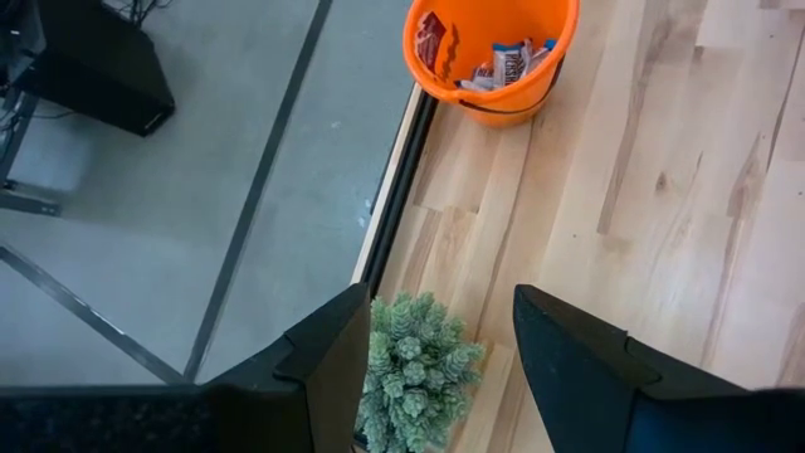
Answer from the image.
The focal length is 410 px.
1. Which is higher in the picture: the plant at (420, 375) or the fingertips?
the fingertips
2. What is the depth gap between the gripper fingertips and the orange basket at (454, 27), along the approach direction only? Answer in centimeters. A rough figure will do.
42 centimeters
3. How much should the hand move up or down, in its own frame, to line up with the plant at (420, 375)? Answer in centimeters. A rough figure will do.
down: 18 centimeters
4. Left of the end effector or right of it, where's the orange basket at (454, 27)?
right
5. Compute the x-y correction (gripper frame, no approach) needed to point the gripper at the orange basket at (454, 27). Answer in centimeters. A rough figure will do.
right: 4 centimeters; up: 12 centimeters
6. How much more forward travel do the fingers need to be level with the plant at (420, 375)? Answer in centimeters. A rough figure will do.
19 centimeters
